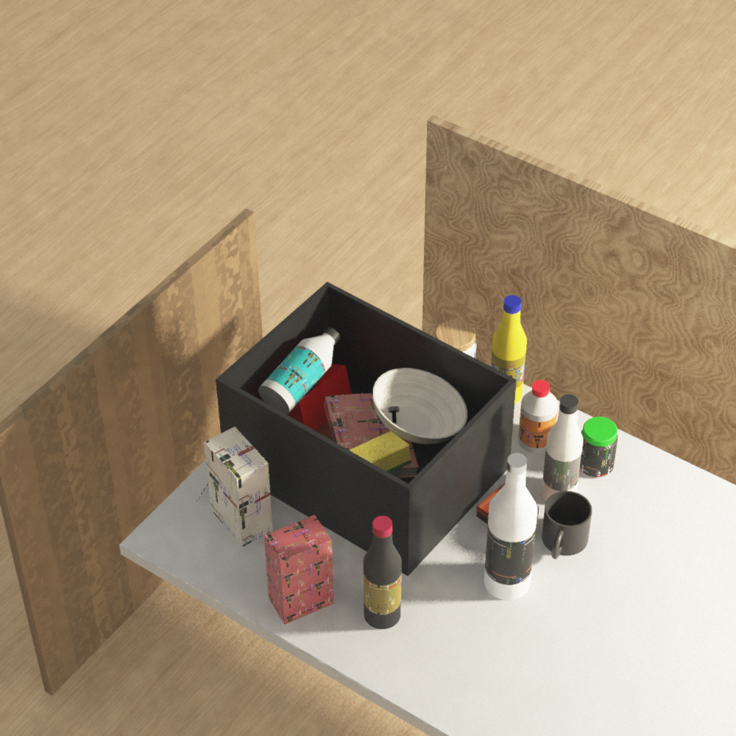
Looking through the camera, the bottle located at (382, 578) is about 9 ft away.
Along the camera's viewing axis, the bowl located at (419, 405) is 10 ft out.
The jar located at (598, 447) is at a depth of 10 ft.
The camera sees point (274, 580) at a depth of 9 ft.
